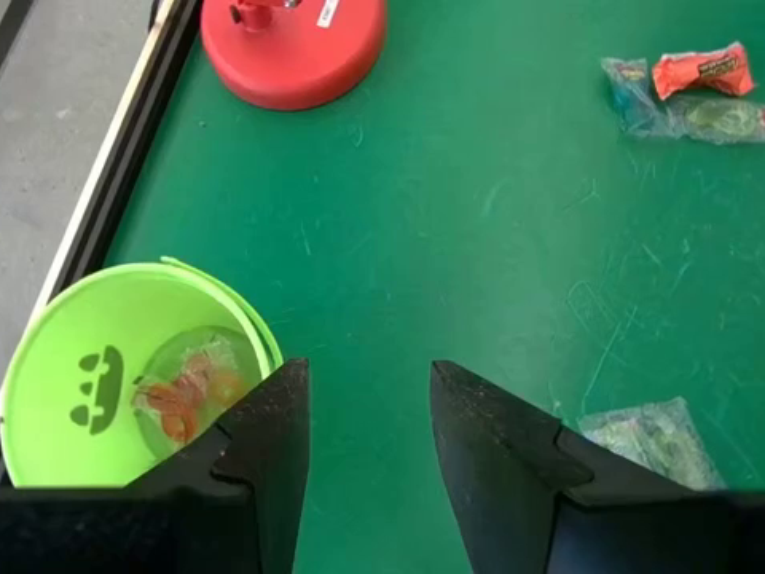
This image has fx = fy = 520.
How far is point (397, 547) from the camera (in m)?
0.341
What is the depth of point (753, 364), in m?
0.336
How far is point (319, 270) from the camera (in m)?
0.383
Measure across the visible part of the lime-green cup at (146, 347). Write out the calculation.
True span ≈ 14.5 cm
Edges: (6, 460), (225, 285)
Span in pixels = √((225 − 6)² + (460 − 285)²) = 280 px
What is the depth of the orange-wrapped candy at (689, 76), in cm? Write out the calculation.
True span ≈ 6.8 cm
Edges: (656, 83), (748, 66)
Span in pixels = √((748 − 656)² + (83 − 66)²) = 94 px
Depth = focal length × true span / span in pixels = 520 × 6.8 / 94 = 37.6 cm
